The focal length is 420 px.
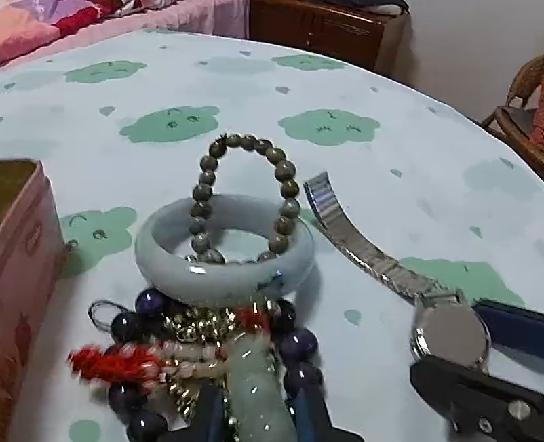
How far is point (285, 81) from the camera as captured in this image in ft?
1.09

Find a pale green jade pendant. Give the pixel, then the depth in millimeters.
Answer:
(263,407), 108 millimeters

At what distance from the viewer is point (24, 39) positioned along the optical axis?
0.81 m

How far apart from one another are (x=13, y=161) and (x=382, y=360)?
170mm

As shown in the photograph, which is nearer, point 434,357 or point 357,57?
point 434,357

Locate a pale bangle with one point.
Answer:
[224,273]

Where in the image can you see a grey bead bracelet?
(247, 143)

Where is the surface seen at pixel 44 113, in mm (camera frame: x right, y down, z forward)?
(-165, -86, 270)

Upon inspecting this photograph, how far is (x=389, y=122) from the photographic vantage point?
0.971ft

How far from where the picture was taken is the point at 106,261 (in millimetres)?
173

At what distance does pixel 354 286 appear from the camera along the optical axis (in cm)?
17.7

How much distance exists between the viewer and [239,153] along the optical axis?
0.809ft

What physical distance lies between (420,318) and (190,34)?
1.234 ft

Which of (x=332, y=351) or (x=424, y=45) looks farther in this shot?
(x=424, y=45)

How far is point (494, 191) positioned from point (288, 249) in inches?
6.43

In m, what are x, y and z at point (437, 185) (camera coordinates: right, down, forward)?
(0.101, -0.024, 0.243)

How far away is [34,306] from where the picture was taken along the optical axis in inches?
5.42

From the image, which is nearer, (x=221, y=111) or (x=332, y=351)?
(x=332, y=351)

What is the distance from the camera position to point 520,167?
0.900 ft

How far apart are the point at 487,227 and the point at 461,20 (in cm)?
168.0
